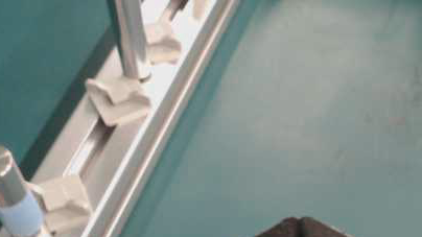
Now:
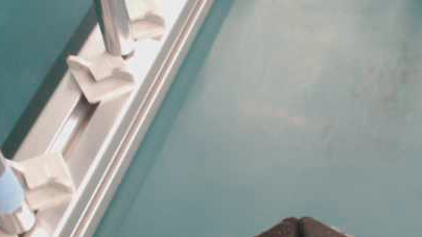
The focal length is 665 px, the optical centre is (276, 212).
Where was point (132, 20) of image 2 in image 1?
[149, 44]
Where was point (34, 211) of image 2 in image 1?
[52, 233]
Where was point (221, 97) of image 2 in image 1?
[236, 120]
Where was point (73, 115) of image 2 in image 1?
[90, 138]
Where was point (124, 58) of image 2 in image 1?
[141, 82]
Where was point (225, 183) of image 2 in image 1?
[239, 205]
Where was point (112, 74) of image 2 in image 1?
[129, 98]
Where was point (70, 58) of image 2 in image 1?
[88, 82]
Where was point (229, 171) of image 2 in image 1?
[243, 193]
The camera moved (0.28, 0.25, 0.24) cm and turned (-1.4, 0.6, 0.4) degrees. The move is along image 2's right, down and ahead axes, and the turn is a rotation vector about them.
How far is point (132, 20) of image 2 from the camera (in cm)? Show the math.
In image 1: (149, 44)
Lens distortion: small
With the camera's turn undone = (149, 44) rotated by (1.4, -0.6, -0.4) degrees = (140, 27)
Parallax in x = 140 − 132 = 8 px, too small to triangulate
Depth by eye ≈ 25.9 cm
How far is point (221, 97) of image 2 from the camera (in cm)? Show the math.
In image 1: (236, 120)
Lens distortion: small
With the camera's turn undone = (236, 120) rotated by (1.4, -0.6, -0.4) degrees = (228, 104)
Parallax in x = 228 − 221 = 7 px, too small to triangulate
Depth by eye ≈ 28.8 cm
